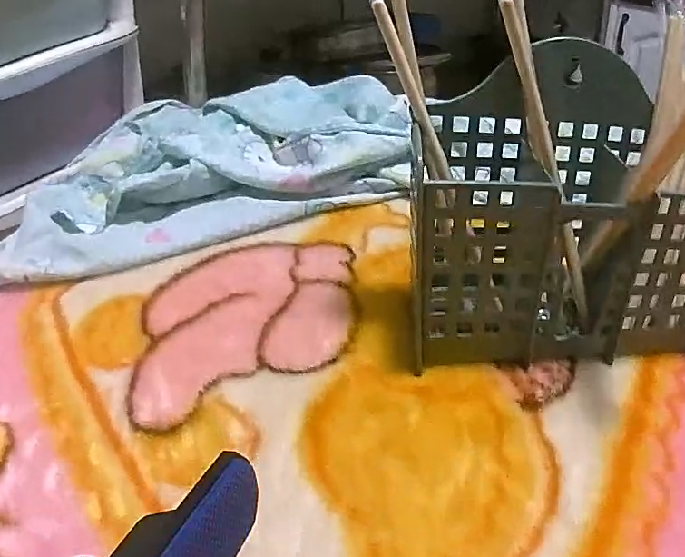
Say which is nearer to the lens: the blue towel at [206, 165] or the point at [176, 365]. Use a full sentence.
From the camera's viewpoint, the closer of the blue towel at [206, 165] and the point at [176, 365] is the point at [176, 365].
Please report the distance between the lens and the point at [450, 467]. [cm] Use a full sentence.
Measured from the camera, the point at [450, 467] is 23.8 cm away.
quick q: the point at [545, 396] farther from cam than the point at [176, 333]? Return a boolean.
False
Which is closest to the camera between the point at [153, 324] and the point at [337, 416]? Use a full sentence.
Weighing the point at [153, 324] against the point at [337, 416] for camera distance, the nearer is the point at [337, 416].
Please tell me the depth of the point at [452, 126] as seen from the camera. [cm] Use a full sentence.
The distance from the camera to the point at [452, 126] is 29.3 cm.
What is the true 3D distance from the blue towel at [206, 165] to the point at [176, 365]? [cm] Use a full sentence.
The blue towel at [206, 165] and the point at [176, 365] sit about 20.7 cm from each other.
